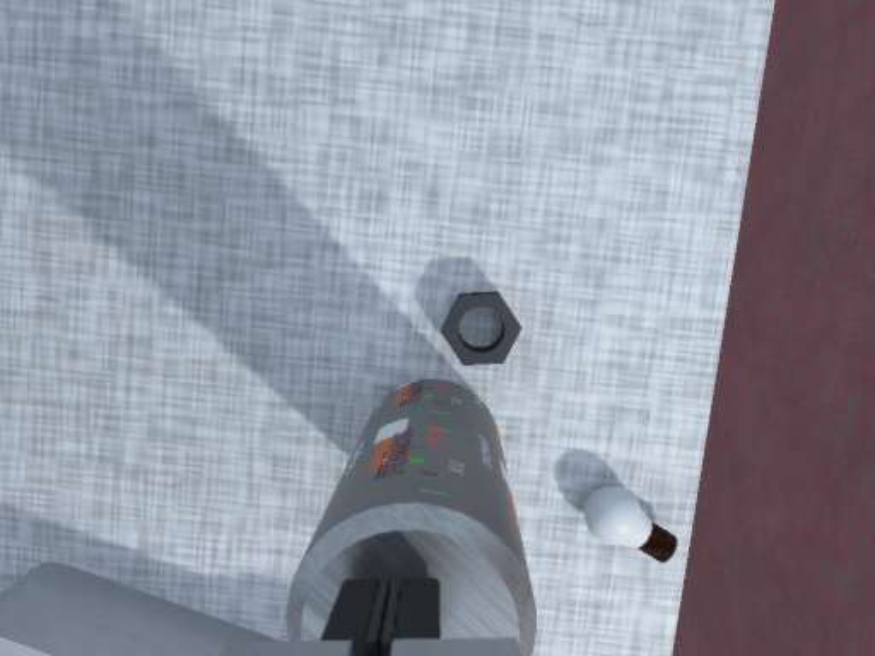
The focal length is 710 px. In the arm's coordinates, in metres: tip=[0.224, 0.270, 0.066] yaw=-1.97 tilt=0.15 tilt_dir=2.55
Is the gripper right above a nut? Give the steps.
Nut: pixel (493, 349)
Where the gripper would land: (392, 610)
Error right in the picture ≈ 0.027 m
Error up in the picture ≈ 0.033 m
Picture right, in the arm's axes = (cos(yaw), sin(yaw)) = (cos(-1.97), sin(-1.97)) = (-0.389, -0.921)
Picture up, in the arm's axes = (-sin(yaw), cos(yaw)) = (0.921, -0.389)
Move = error right × picture right + error up × picture up = 0.027 × (-0.389, -0.921) + 0.033 × (0.921, -0.389) = (0.020, -0.038) m
Target = tip + move = (0.224, 0.270) + (0.020, -0.038) = (0.244, 0.232) m
Length of the move = √(0.020² + (-0.038)²) = 0.043 m
Lined up (within 0.02 m)? 0.043 ≥ 0.02, so no
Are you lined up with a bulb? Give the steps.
Bulb: pixel (626, 523)
Where the gripper would land: (392, 610)
Error right in the picture ≈ 0.075 m
Error up in the picture ≈ -0.030 m (as if seen from straight overhead; perspective puts the point's pixel above the landing spot)
Picture right, in the arm's axes = (cos(yaw), sin(yaw)) = (cos(-1.97), sin(-1.97)) = (-0.389, -0.921)
Picture up, in the arm's axes = (-sin(yaw), cos(yaw)) = (0.921, -0.389)
Move = error right × picture right + error up × picture up = 0.075 × (-0.389, -0.921) + (-0.030) × (0.921, -0.389) = (-0.057, -0.057) m
Target = tip + move = (0.224, 0.270) + (-0.057, -0.057) = (0.167, 0.213) m
Length of the move = √((-0.057)² + (-0.057)²) = 0.081 m
Lined up (within 0.02 m)? 0.081 ≥ 0.02, so no
